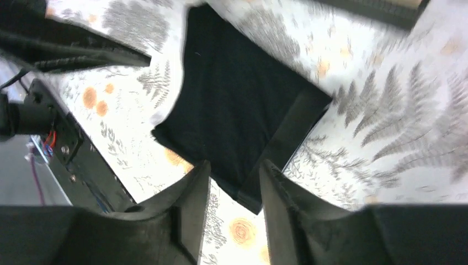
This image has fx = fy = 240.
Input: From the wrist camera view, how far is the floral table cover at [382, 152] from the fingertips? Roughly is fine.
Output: 17 centimetres
